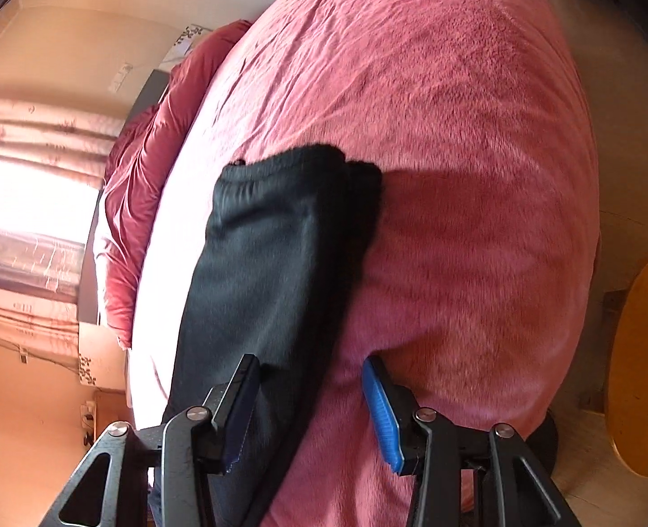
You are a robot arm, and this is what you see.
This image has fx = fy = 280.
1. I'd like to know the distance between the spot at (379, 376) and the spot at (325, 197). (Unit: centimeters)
Somewhere around 8.3 cm.
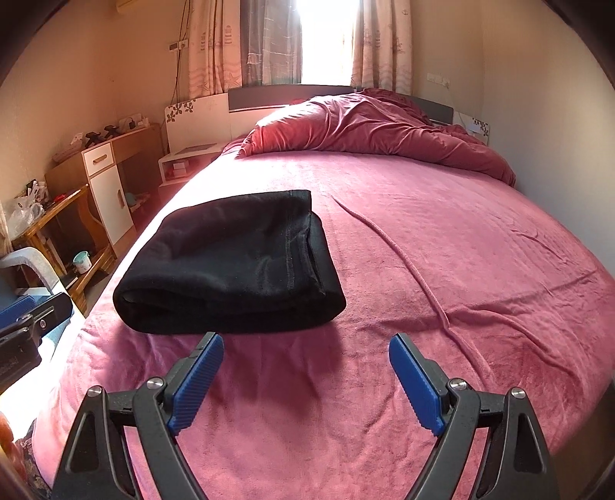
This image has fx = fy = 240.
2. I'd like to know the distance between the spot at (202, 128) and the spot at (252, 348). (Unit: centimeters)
Somewhere around 186.3 cm.
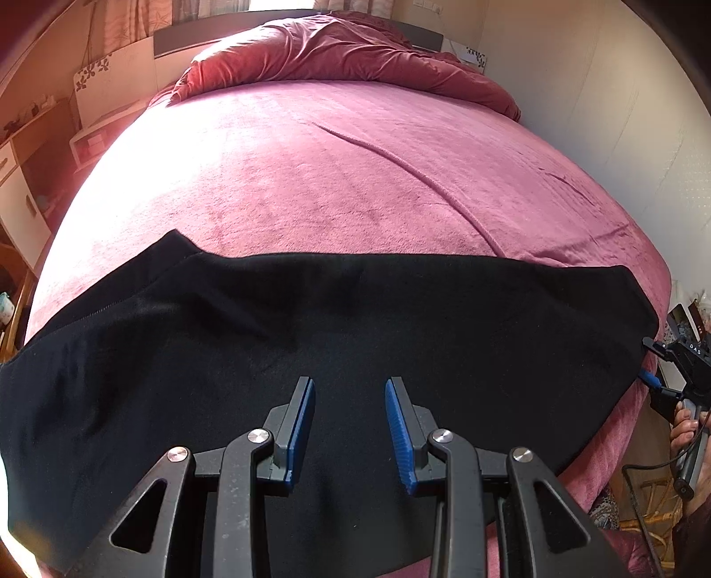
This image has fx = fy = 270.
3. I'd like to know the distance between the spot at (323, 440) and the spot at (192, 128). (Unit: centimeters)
Somewhere around 58.1 cm.
